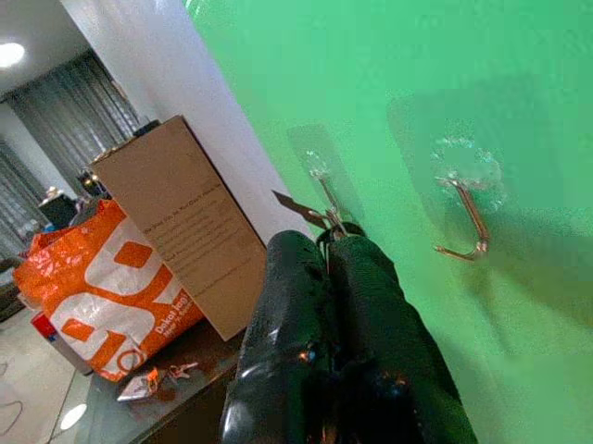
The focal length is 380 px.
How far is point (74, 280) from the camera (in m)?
0.735
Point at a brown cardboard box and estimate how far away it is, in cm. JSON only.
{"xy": [159, 176], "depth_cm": 62.6}
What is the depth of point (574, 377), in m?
0.116
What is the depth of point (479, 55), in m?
0.081
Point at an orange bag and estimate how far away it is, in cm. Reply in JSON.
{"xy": [102, 286], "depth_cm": 74.3}
